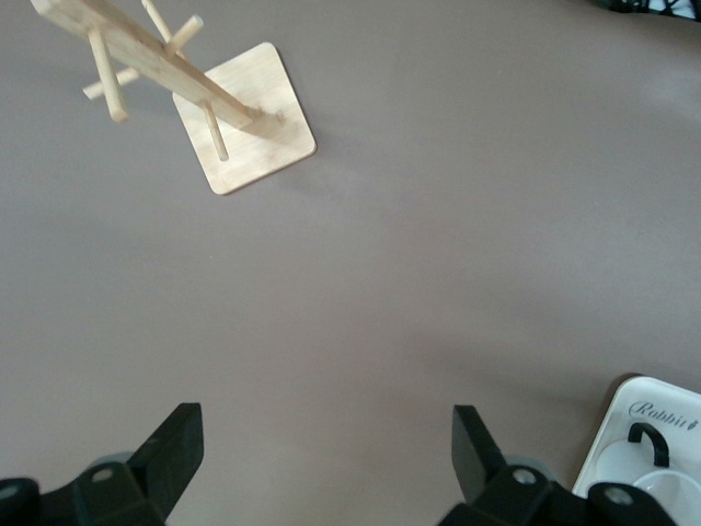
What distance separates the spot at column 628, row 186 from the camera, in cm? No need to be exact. About 55 centimeters.
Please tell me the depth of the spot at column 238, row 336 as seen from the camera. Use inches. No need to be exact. About 25 inches.
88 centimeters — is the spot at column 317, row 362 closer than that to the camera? Yes.
